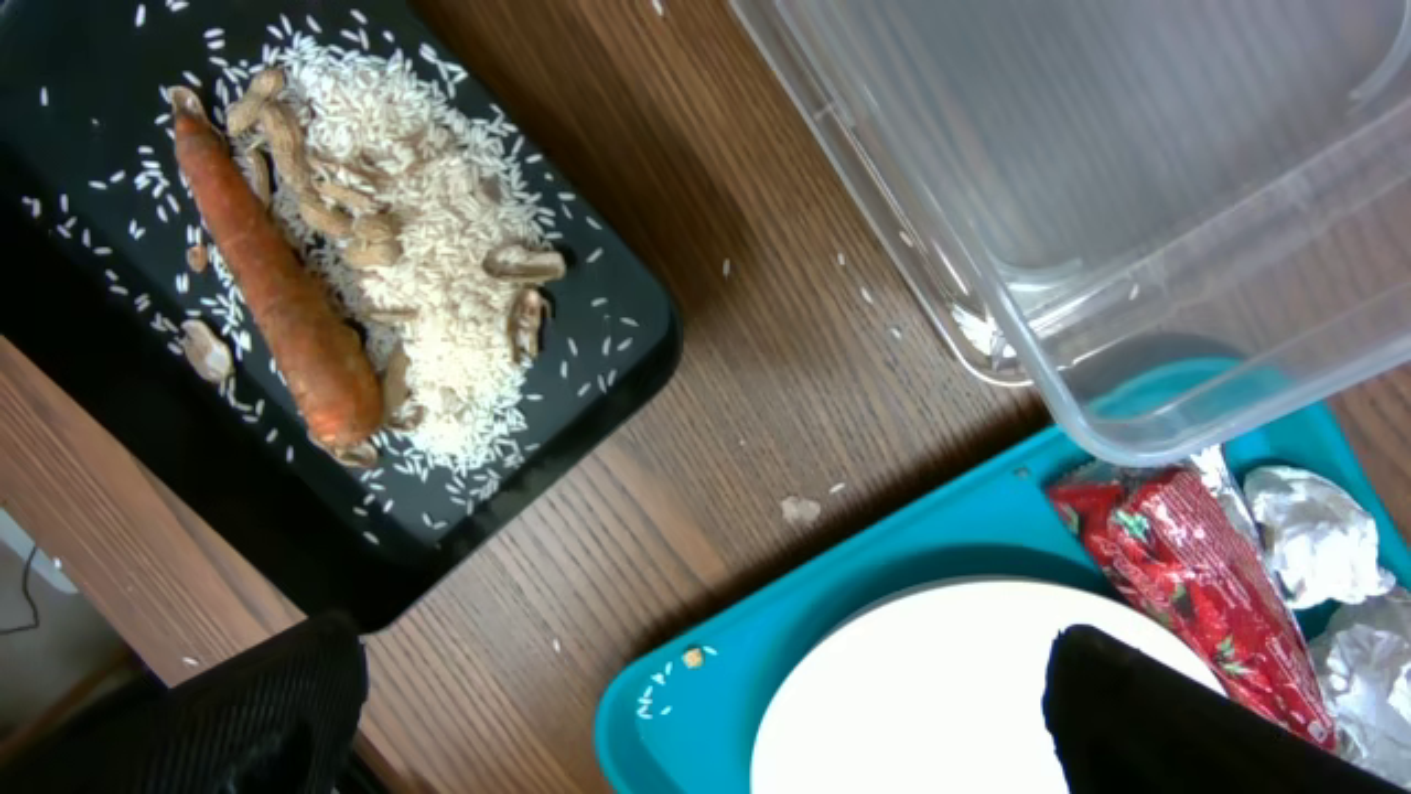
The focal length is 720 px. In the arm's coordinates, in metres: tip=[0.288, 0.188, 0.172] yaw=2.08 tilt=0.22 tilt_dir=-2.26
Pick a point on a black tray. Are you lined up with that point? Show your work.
Black tray: pixel (356, 563)
Where the gripper would land: (745, 370)
Gap right in the image ≈ -0.158 m
Gap up in the image ≈ -0.085 m
Image right, in the arm's axes = (cos(yaw), sin(yaw)) = (cos(2.08), sin(2.08)) = (-0.487, 0.873)
Image up, in the arm's axes = (-sin(yaw), cos(yaw)) = (-0.873, -0.487)
Move = gap right × image right + gap up × image up = -0.158 × (-0.487, 0.873) + (-0.085) × (-0.873, -0.487) = (0.151, -0.097) m
New position = tip + move = (0.288, 0.188) + (0.151, -0.097) = (0.439, 0.091) m
Length of the move = √(0.151² + (-0.097)²) = 0.179 m
Lined up (within 0.02 m)? 0.179 ≥ 0.02, so no
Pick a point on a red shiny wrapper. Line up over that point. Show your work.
Red shiny wrapper: pixel (1162, 541)
Where the gripper would land: (745, 370)
Gap right in the image ≈ 0.142 m
Gap up in the image ≈ -0.047 m
Image right, in the arm's axes = (cos(yaw), sin(yaw)) = (cos(2.08), sin(2.08)) = (-0.487, 0.873)
Image up, in the arm's axes = (-sin(yaw), cos(yaw)) = (-0.873, -0.487)
Move = gap right × image right + gap up × image up = 0.142 × (-0.487, 0.873) + (-0.047) × (-0.873, -0.487) = (-0.028, 0.147) m
New position = tip + move = (0.288, 0.188) + (-0.028, 0.147) = (0.260, 0.335) m
Length of the move = √((-0.028)² + 0.147²) = 0.150 m
Lined up already (within 0.02 m)? 0.150 ≥ 0.02, so no
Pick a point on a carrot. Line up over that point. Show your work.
Carrot: pixel (316, 345)
Where the gripper would land: (745, 370)
Gap right in the image ≈ -0.148 m
Gap up in the image ≈ 0.012 m
Image right, in the arm's axes = (cos(yaw), sin(yaw)) = (cos(2.08), sin(2.08)) = (-0.487, 0.873)
Image up, in the arm's axes = (-sin(yaw), cos(yaw)) = (-0.873, -0.487)
Move = gap right × image right + gap up × image up = -0.148 × (-0.487, 0.873) + 0.012 × (-0.873, -0.487) = (0.062, -0.135) m
New position = tip + move = (0.288, 0.188) + (0.062, -0.135) = (0.350, 0.053) m
Length of the move = √(0.062² + (-0.135)²) = 0.149 m
Lined up already (within 0.02 m)? 0.149 ≥ 0.02, so no
